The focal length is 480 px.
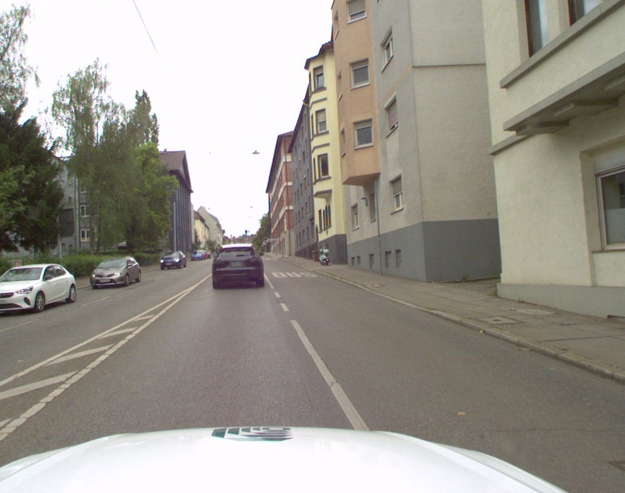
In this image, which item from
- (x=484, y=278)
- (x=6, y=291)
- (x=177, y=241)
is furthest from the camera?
(x=177, y=241)

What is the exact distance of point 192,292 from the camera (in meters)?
17.0

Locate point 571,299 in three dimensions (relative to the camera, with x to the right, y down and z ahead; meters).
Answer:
(4.83, 1.00, 10.09)

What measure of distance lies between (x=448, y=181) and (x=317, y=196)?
19651 millimetres

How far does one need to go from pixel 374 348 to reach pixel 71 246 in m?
52.8

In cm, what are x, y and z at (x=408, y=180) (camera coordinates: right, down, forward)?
(341, -245, 1885)

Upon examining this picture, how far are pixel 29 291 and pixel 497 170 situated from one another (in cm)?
1325

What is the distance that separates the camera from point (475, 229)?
17.8 m

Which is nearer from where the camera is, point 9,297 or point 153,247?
point 9,297

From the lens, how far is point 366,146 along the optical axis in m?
22.7

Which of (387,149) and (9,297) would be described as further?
(387,149)

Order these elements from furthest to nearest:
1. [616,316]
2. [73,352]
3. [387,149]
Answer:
[387,149], [616,316], [73,352]

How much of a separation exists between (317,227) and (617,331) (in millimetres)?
35795

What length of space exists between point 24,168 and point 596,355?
2596 cm

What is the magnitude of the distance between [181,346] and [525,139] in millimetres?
8724

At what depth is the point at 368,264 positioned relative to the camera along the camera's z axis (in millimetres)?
25330

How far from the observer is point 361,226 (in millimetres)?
26517

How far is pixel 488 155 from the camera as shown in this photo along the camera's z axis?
12.9 meters

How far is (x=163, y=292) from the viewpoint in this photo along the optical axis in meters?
17.5

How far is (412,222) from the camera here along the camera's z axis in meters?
18.6

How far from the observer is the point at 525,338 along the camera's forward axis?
795cm

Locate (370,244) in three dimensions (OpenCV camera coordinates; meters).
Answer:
(2.66, -0.11, 24.75)

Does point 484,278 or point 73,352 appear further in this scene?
point 484,278
